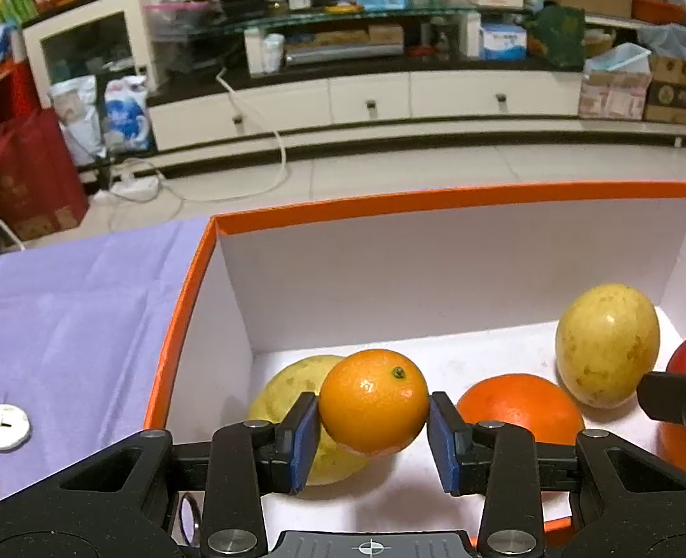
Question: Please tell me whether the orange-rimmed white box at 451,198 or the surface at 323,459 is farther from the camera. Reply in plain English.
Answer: I think the orange-rimmed white box at 451,198.

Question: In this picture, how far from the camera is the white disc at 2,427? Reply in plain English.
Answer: Estimated at 25.2 cm.

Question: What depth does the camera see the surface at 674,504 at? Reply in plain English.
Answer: Its depth is about 5.6 cm.

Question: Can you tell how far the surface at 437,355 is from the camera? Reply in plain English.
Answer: Somewhere near 27.8 cm.

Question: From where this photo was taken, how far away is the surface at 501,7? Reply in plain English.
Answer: Approximately 125.0 cm.

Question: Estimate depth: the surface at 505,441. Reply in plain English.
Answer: 9.4 cm or so.

